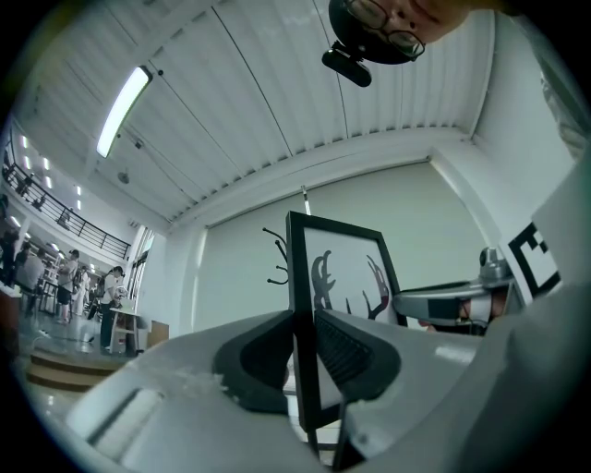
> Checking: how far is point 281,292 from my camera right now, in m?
Somewhere near 1.219 m.
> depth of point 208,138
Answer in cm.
Roughly 116.8 cm from the viewpoint.
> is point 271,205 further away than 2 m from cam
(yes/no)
No.
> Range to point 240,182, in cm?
About 173.6 cm.
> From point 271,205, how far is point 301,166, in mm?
Around 612 mm, point to point.
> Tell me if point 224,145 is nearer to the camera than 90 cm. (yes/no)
No.
